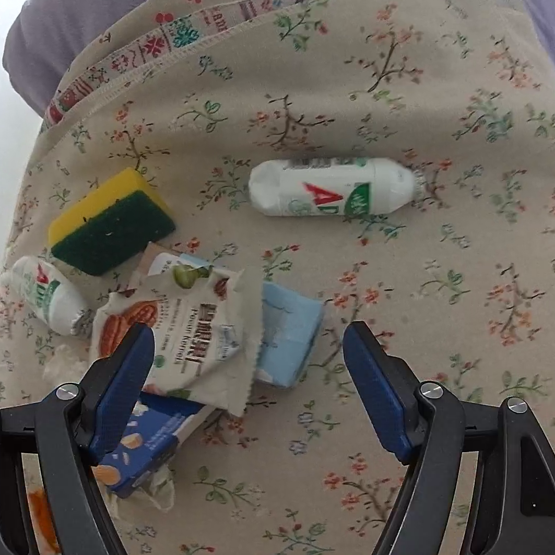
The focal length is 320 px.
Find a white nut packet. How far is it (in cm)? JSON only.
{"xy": [185, 336], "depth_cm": 15.8}
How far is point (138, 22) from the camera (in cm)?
17.1
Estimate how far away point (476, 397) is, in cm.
14.4
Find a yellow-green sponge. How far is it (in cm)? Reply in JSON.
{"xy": [111, 220], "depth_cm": 20.6}
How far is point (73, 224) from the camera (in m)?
0.202
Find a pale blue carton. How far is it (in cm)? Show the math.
Location: (290, 336)
Opposite edges: (263, 333), (314, 338)
Span in the image = sqrt((314 - 263)^2 + (338 - 333)^2) = 51 px
Actual span ≈ 2.7 cm
Distance from the camera = focal length * actual span / span in the image = 320 * 2.7 / 51 = 16.9 cm
